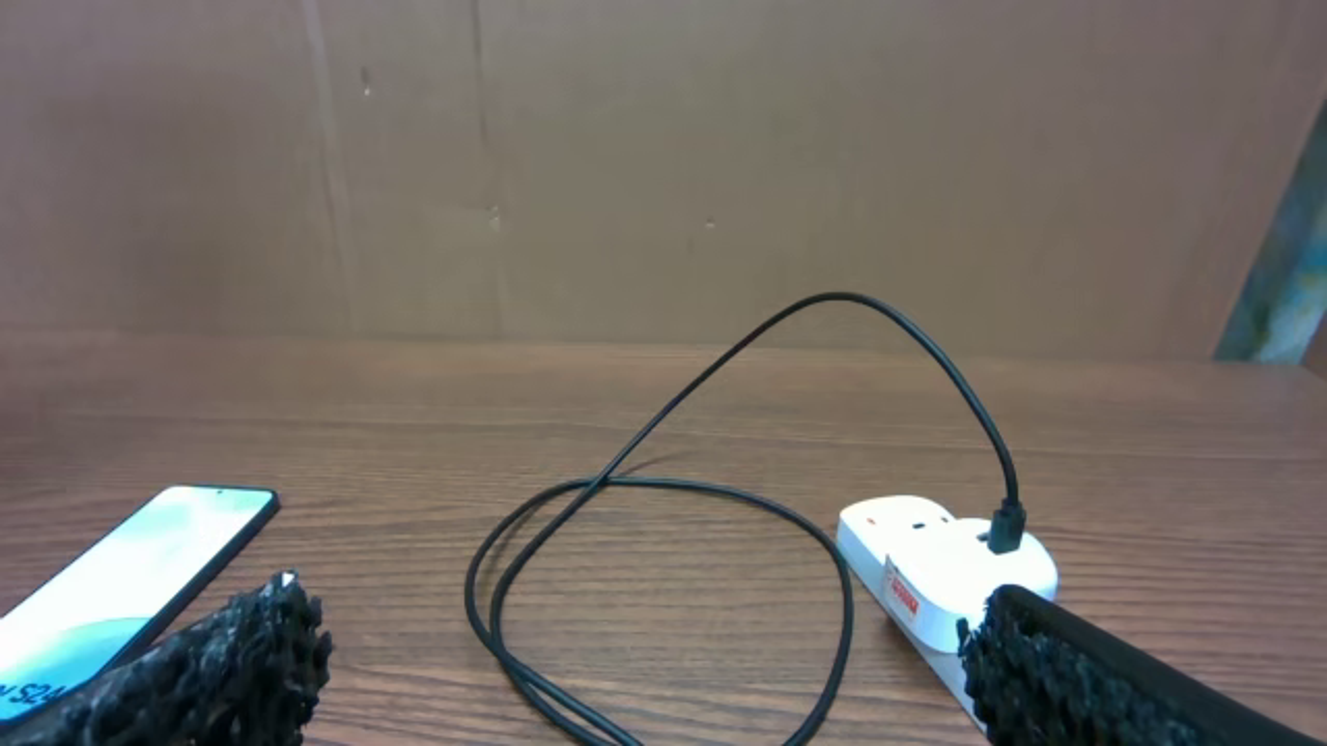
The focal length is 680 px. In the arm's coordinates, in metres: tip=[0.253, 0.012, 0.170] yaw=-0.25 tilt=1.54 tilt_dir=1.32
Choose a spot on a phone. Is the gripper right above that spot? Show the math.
Phone: pixel (79, 628)
Spot straight below the gripper: below the image
Offset right in the image ≈ -0.271 m
Offset up in the image ≈ 0.157 m
Image right, in the arm's axes = (cos(yaw), sin(yaw)) = (cos(-0.25), sin(-0.25)) = (0.969, -0.247)
Image up, in the arm's axes = (-sin(yaw), cos(yaw)) = (0.247, 0.969)
Move = offset right × image right + offset up × image up = -0.271 × (0.969, -0.247) + 0.157 × (0.247, 0.969) = (-0.224, 0.219) m
New position = tip + move = (0.253, 0.012) + (-0.224, 0.219) = (0.029, 0.231) m
Length of the move = √((-0.224)² + 0.219²) = 0.313 m
Lined up (within 0.02 m)? 0.313 ≥ 0.02, so no
